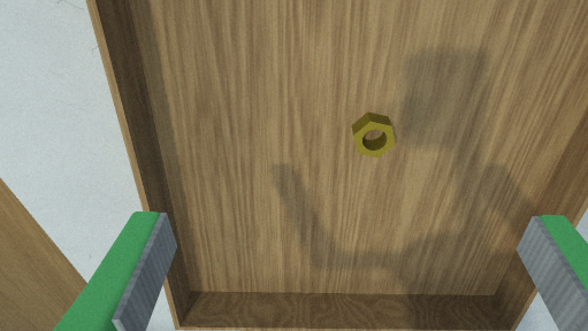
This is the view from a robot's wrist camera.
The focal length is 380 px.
deeper of the nut @ column 375, row 144 and the tray @ column 403, row 41 = The nut.
greater camera distance (the point at column 203, row 22, the point at column 552, row 130) = The point at column 552, row 130.
the point at column 453, row 321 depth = 25.6 centimeters.
